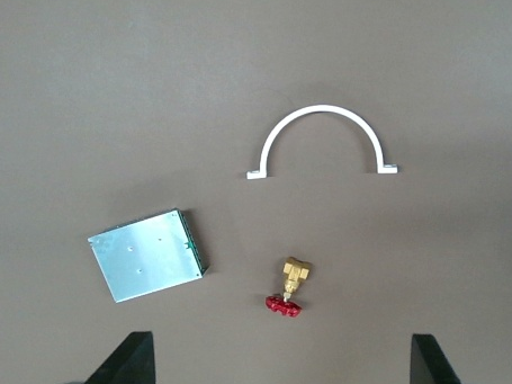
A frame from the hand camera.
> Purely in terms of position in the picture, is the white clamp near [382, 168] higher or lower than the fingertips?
higher
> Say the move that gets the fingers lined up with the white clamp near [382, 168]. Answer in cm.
right: 10.4 centimeters, up: 5.8 centimeters
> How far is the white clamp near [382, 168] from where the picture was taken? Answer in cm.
57.2 centimeters
